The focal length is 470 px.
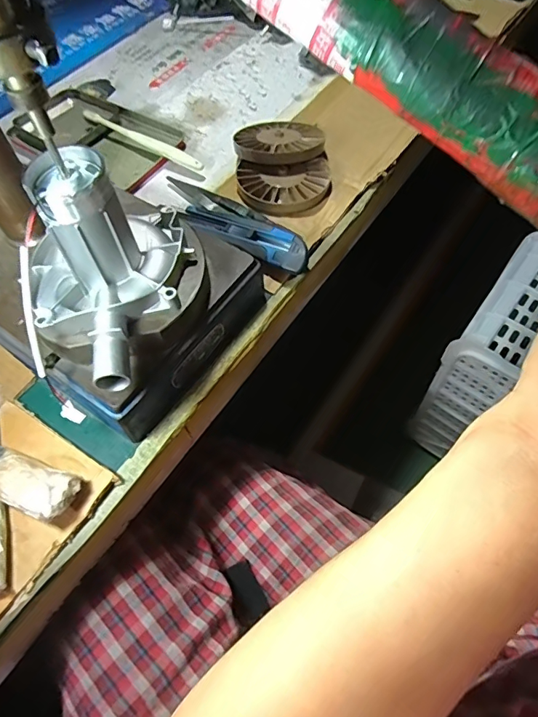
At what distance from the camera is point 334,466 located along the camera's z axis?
1.02 metres

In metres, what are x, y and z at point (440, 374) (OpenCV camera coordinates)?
(0.310, 0.028, 0.849)

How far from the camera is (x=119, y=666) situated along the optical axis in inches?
14.03

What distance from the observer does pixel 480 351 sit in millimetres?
731

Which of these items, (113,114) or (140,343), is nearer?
(140,343)

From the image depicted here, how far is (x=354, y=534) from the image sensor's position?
47.1 cm

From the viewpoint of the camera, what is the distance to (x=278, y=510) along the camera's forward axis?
0.47 meters

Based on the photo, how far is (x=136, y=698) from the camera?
1.143 ft

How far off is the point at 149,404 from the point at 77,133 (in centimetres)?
38.6

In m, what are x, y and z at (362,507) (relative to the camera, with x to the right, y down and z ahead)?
(0.199, 0.317, 1.001)

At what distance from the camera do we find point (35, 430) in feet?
1.22

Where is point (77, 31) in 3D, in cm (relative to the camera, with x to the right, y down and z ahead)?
(-27.5, -47.0, 67.5)

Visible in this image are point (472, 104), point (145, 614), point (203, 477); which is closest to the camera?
point (472, 104)

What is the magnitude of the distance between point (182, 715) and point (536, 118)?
0.830ft

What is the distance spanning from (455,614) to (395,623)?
0.02 m

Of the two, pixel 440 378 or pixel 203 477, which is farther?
pixel 440 378

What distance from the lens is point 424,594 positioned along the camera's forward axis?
16.5 cm

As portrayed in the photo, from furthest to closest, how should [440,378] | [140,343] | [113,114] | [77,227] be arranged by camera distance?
[440,378] → [113,114] → [140,343] → [77,227]

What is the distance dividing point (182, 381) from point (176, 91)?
1.378 feet

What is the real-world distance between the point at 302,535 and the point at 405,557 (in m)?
0.30

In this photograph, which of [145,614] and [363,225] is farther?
[363,225]

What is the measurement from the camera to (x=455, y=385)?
2.752ft
